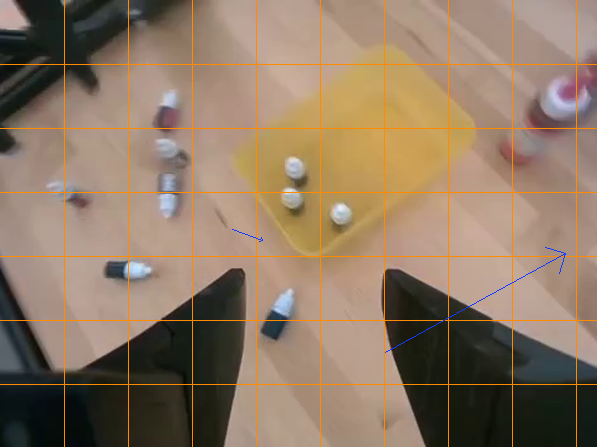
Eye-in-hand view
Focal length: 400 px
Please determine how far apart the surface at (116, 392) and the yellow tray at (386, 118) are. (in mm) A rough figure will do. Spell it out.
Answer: Four hundred twenty-two millimetres.
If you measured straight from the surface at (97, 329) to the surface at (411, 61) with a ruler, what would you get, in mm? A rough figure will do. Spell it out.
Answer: Four hundred thirty-five millimetres.
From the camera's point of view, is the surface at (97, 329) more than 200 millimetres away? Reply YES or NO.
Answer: YES.
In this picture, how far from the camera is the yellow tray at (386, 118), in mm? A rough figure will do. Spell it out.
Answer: Four hundred twenty-six millimetres.
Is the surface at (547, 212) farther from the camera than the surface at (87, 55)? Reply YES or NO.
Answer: NO.
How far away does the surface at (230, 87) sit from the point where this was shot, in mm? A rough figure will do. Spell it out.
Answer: Four hundred sixty-one millimetres.
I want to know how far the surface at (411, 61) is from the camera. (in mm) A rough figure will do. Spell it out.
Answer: Four hundred thirty-five millimetres.
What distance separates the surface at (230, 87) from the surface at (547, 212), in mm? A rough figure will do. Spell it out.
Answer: Three hundred fifty-three millimetres.
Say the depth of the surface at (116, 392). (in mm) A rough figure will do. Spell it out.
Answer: Thirty-eight millimetres.
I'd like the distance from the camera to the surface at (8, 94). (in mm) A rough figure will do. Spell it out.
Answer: Four hundred seventy-nine millimetres.
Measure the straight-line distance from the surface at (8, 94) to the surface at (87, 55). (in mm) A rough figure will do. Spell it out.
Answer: One hundred eight millimetres.
